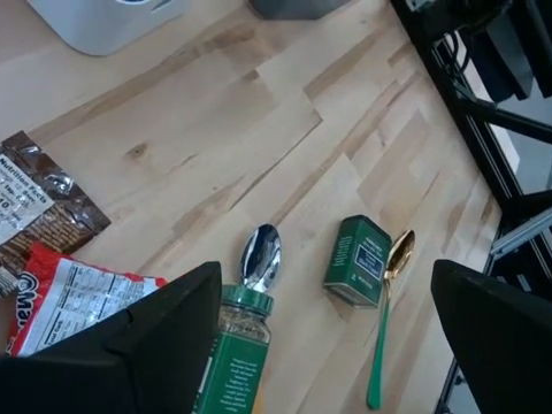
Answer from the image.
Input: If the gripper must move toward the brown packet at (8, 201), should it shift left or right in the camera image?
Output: left
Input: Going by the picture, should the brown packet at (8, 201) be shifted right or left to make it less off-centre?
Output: right
